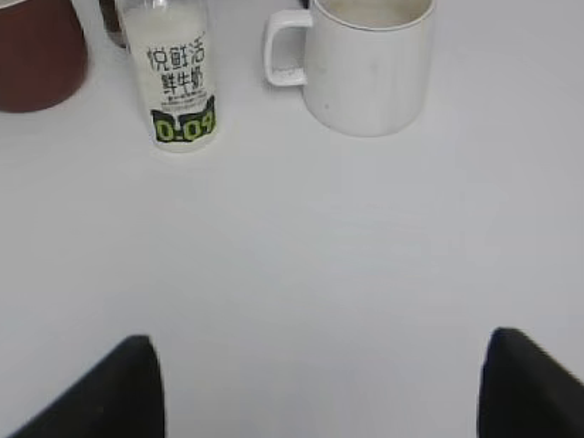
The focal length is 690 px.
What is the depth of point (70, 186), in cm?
44.0
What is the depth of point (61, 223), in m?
0.42
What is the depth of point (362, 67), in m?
0.44
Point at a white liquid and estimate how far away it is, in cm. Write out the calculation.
Pixel: (167, 41)
Edges: (137, 84), (211, 71)
Apparent span = sqrt((211 - 137)^2 + (84 - 71)^2) = 75 px
Actual span: about 4.4 cm
Depth = focal length * actual span / apparent span = 690 * 4.4 / 75 = 40.5 cm
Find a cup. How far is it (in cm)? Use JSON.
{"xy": [10, 34], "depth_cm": 43.2}
